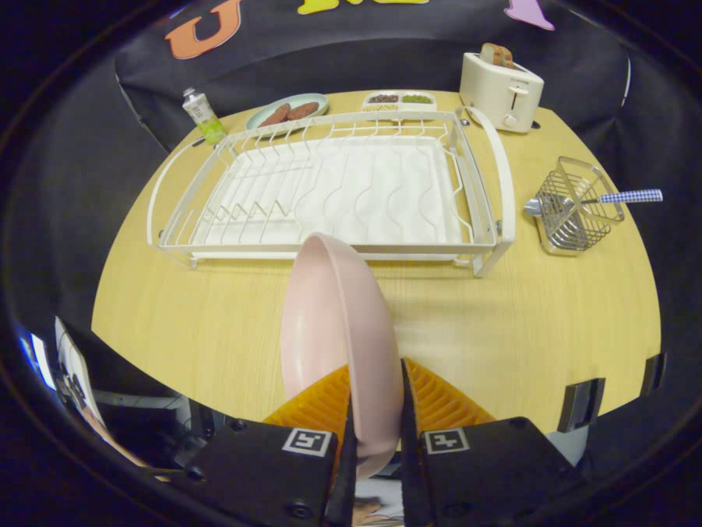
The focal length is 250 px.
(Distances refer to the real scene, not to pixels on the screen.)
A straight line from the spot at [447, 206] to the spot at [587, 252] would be 8.7 inches long.
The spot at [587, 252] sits 8.9 inches from the camera.
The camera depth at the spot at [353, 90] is 22.1 inches.
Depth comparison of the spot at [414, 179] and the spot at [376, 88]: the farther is the spot at [376, 88].
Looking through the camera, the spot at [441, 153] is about 13.3 inches away.
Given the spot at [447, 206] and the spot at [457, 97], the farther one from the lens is the spot at [457, 97].
